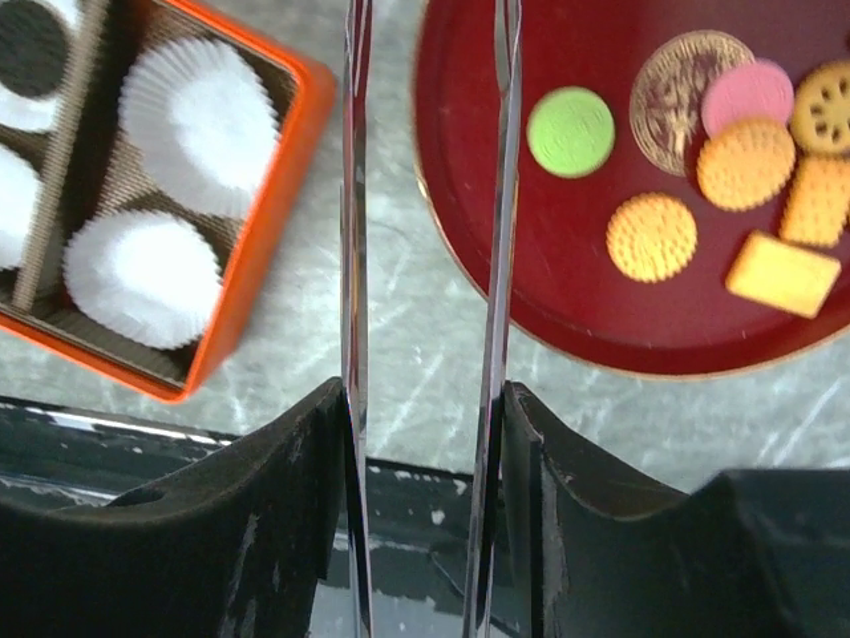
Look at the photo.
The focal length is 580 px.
A person stands across from the camera looking straight at it. To that person, is the green cookie near (569,120) on the right or left side of the pink cookie near (749,92)?
[a] left [b] right
[b] right
Between the red plate near (671,328) and the image centre, which has the larger pixel x-coordinate, the centre or the object?
[a] the centre [b] the object
[b] the object
Suppose something hits the pink cookie near (749,92) on the side next to the green cookie near (569,120). Does the pink cookie near (749,92) move right or left in the image?
[a] right [b] left
[a] right
To centre the red plate near (671,328) in a zoomed-in view, which direction should the view window pan, left or right?
[a] left [b] right
[b] right
